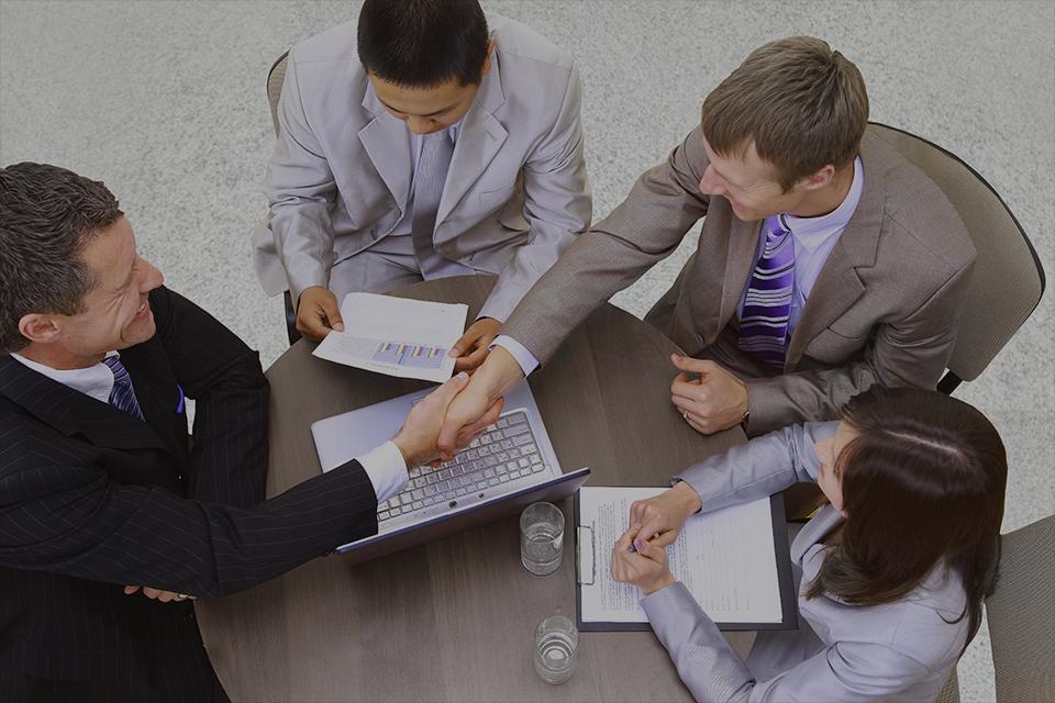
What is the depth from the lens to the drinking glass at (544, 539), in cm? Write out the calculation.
Edges: (541, 502), (541, 576)
True size parallel to the image plane ~ 12.4 cm
Apparent size = 576 - 502 = 74 px
Focal length ~ 940 px
Depth = focal length * true size / apparent size = 940 * 12.4 / 74 = 157.5 cm
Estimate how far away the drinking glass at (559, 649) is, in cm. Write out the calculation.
Edges: (556, 614), (556, 685)
True size parallel to the image plane ~ 11.1 cm
Apparent size = 685 - 614 = 71 px
Depth = focal length * true size / apparent size = 940 * 11.1 / 71 = 147.0 cm
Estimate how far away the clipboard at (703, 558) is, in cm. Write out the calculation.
Edges: (574, 558), (790, 558)
True size parallel to the image plane ~ 35.9 cm
Apparent size = 790 - 574 = 216 px
Depth = focal length * true size / apparent size = 940 * 35.9 / 216 = 156.2 cm
